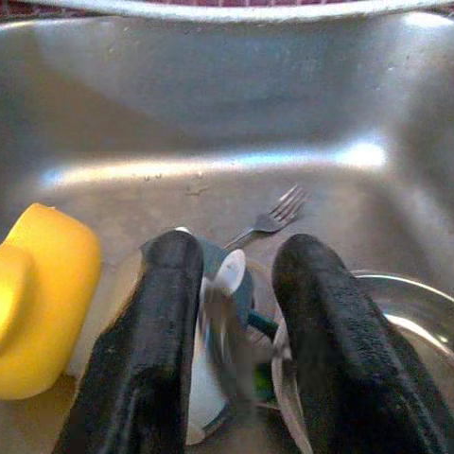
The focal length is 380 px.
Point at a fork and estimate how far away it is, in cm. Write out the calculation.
Location: (268, 222)
Edges: (260, 214), (275, 232)
Size in the image = √((275 - 260)² + (232 - 214)²) = 23 px
True size ≈ 2.1 cm
Depth = focal length × true size / size in the image = 380 × 2.1 / 23 = 34.7 cm
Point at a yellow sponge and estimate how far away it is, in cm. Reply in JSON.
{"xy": [26, 300], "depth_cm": 15.7}
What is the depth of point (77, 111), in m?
0.30
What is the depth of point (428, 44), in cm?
27.8
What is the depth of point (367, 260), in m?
0.30
